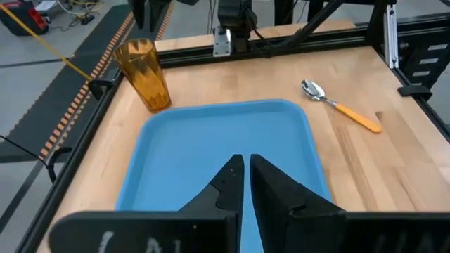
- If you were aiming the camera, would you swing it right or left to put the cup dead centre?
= left
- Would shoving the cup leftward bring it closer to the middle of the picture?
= no
